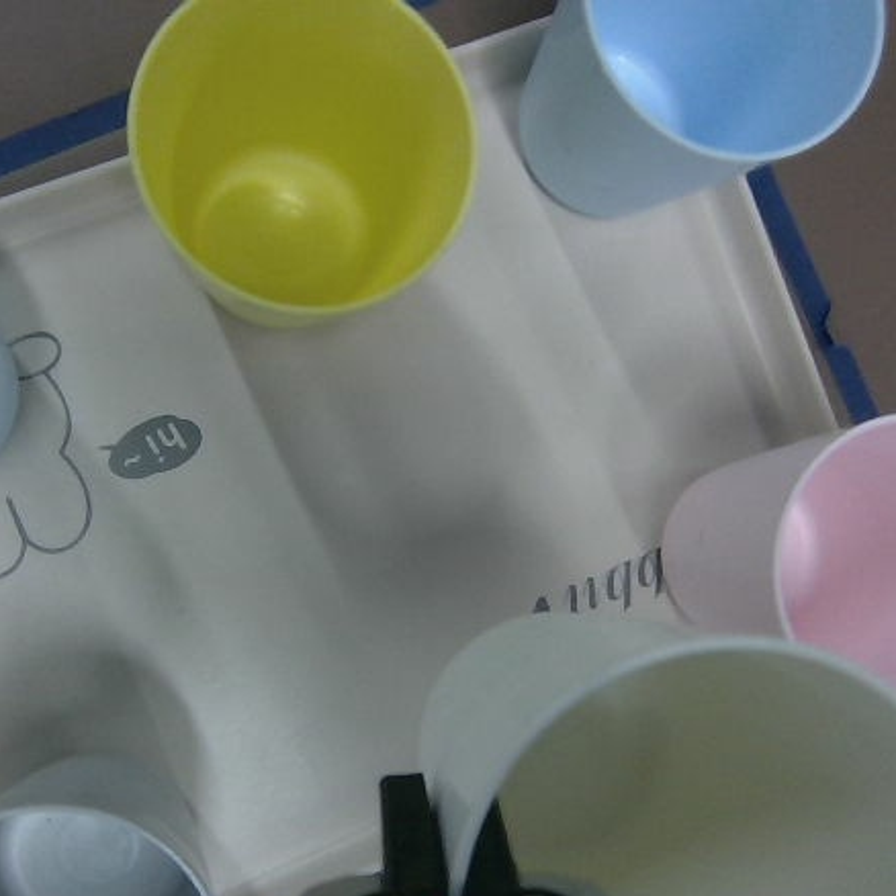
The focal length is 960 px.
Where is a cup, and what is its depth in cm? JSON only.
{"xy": [616, 113], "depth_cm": 22.3}
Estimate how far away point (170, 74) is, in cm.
21.7
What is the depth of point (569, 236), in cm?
29.8
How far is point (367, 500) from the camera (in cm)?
29.2
